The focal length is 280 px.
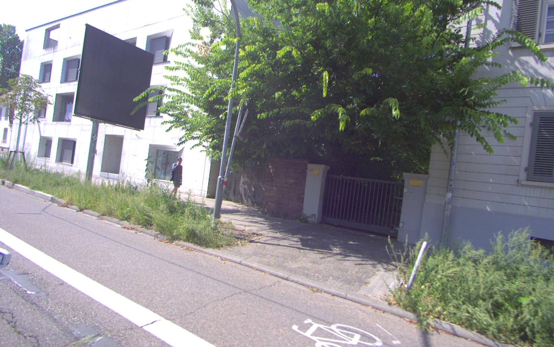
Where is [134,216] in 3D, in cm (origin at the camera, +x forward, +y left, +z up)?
(748, 376, -90)

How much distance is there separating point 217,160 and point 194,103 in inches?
275

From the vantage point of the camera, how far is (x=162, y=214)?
21.3 feet

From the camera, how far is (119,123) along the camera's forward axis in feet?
36.2

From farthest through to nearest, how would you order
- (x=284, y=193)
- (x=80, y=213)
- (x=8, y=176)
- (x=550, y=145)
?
(x=8, y=176) → (x=284, y=193) → (x=80, y=213) → (x=550, y=145)

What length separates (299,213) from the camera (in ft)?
33.7

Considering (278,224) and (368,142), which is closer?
(368,142)

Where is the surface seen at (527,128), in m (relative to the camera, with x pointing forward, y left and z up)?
(7.19, -6.30, 1.28)

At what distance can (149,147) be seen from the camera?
17.9 m

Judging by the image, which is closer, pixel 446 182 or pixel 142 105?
pixel 446 182

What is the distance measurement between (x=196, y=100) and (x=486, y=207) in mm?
8718

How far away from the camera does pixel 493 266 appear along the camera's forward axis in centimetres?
409

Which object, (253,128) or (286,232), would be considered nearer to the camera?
(286,232)

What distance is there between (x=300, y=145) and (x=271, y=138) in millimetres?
1113

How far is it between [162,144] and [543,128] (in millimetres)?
16954

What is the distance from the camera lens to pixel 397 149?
7744mm

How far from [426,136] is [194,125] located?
8.16m

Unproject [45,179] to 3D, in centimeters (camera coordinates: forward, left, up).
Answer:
(1174, 960, 9)

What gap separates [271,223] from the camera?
30.8ft

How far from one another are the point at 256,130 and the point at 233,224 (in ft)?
9.83

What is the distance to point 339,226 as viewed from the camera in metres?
10.2

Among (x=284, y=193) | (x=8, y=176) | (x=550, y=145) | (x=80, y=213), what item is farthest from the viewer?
(x=8, y=176)

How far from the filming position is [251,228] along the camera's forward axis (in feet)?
27.0
